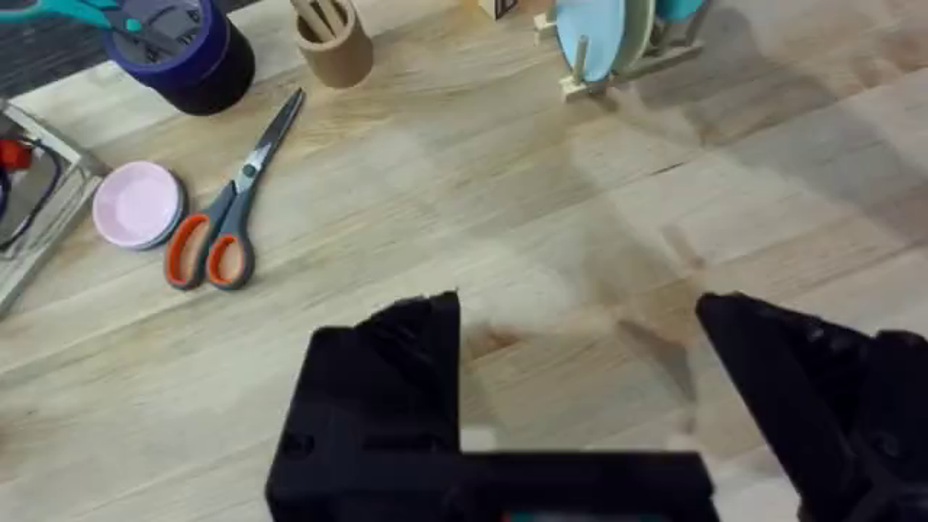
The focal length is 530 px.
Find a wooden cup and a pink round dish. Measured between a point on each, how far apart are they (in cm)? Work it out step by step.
Wooden cup: pixel (340, 58), depth ≈ 45.8 cm
Pink round dish: pixel (137, 200), depth ≈ 47.8 cm
Gap across the image ≈ 22.4 cm
Depth gap = 47.8 - 45.8 = 2.0 cm
Straight-line distance = √(gap across the image² + depth gap²) = √(22.4² + 2.0²) = 22.5 cm
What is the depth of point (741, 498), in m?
0.388
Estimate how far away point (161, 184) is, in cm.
47.5
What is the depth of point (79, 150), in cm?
47.3
